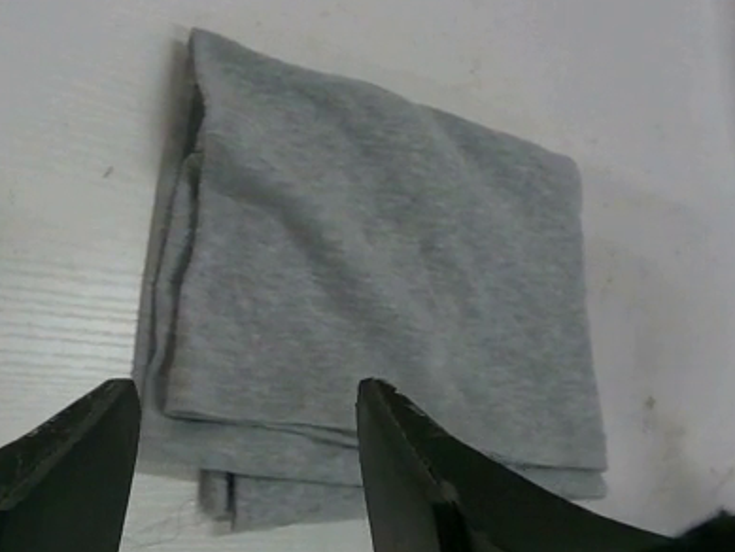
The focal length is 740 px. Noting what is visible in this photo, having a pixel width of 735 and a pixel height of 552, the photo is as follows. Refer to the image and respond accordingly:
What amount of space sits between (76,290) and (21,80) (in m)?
0.079

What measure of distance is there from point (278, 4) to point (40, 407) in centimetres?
21.0

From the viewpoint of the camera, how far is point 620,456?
422mm

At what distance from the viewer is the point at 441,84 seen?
39.7 centimetres

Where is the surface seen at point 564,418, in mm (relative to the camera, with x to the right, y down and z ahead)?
(91, 67, 356)

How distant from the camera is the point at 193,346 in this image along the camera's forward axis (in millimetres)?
268

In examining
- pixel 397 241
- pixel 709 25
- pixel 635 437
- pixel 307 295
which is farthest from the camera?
pixel 709 25

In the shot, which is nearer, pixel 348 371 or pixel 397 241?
pixel 348 371

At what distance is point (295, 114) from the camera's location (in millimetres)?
311

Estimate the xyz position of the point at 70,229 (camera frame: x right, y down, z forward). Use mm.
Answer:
(-107, -17, 255)

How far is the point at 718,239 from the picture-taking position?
53.9 cm

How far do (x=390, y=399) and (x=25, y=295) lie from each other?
0.166 meters

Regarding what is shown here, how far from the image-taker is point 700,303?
19.92 inches

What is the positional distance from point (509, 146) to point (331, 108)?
3.92 inches

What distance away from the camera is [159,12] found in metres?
0.299

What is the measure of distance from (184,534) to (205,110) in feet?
0.539

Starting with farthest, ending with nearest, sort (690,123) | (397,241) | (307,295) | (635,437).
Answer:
1. (690,123)
2. (635,437)
3. (397,241)
4. (307,295)

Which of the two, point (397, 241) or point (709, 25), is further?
point (709, 25)

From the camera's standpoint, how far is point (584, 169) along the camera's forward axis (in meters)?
0.458

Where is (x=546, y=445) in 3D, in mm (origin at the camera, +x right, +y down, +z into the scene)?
(81, 77, 344)

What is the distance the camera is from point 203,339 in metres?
0.271

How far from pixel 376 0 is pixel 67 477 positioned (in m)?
0.332
